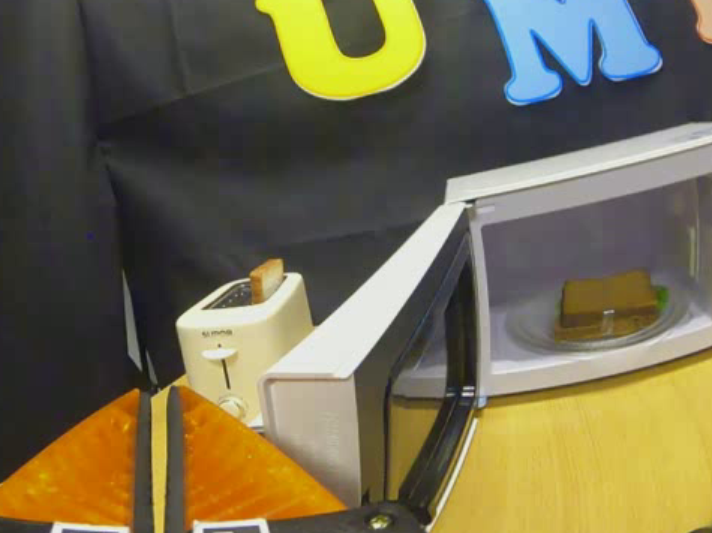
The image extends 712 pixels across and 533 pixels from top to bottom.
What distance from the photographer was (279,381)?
14.0 centimetres

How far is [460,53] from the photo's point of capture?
0.809 meters

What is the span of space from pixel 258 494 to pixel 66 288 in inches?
38.32

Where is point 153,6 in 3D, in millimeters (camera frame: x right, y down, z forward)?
(-423, -694, 915)

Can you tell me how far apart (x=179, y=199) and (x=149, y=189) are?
82mm

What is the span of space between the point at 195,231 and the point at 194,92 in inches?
13.90

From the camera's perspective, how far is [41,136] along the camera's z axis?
0.826 m

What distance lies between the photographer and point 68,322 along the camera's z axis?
88.5cm

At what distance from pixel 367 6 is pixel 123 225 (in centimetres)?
78.7

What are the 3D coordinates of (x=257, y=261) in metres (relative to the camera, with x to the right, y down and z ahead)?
(-0.205, -0.012, 1.012)

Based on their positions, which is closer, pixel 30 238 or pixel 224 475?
pixel 224 475

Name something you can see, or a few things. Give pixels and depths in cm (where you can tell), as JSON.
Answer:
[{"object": "microwave", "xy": [627, 258]}, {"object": "round turntable plate", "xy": [543, 333], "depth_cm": 56.0}, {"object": "wooden bench", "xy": [582, 497]}, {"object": "cream toaster", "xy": [242, 340], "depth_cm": 53.0}]

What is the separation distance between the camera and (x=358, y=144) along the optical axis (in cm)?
90.2

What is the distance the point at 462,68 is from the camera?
81.5cm

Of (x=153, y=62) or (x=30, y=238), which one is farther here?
(x=153, y=62)

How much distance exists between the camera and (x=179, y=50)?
92.9 centimetres

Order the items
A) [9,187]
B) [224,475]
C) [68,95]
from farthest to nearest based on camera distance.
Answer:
[68,95] > [9,187] > [224,475]

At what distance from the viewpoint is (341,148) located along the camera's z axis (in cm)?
91.2
